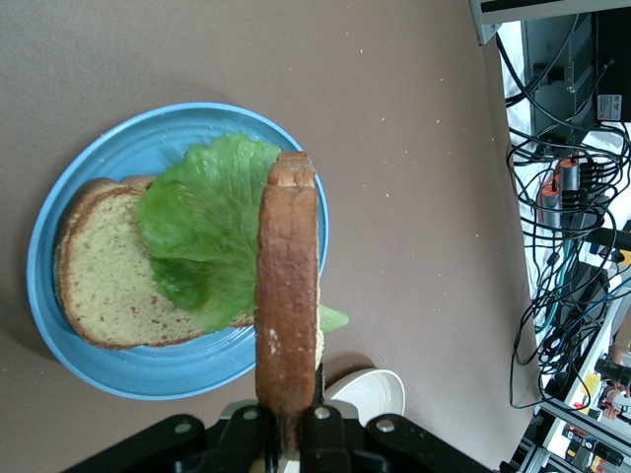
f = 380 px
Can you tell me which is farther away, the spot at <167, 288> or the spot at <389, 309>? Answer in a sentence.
The spot at <389, 309> is more distant.
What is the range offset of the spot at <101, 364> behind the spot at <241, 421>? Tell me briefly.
Estimated 0.115 meters.
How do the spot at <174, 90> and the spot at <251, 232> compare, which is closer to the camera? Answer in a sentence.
The spot at <251, 232> is in front.
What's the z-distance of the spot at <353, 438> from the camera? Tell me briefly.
Around 0.111 meters.
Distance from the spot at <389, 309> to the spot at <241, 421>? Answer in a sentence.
It's about 0.358 meters.
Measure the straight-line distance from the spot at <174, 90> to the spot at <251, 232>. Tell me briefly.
0.110 meters or so.
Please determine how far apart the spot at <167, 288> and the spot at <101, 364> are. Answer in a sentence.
They're about 0.064 meters apart.
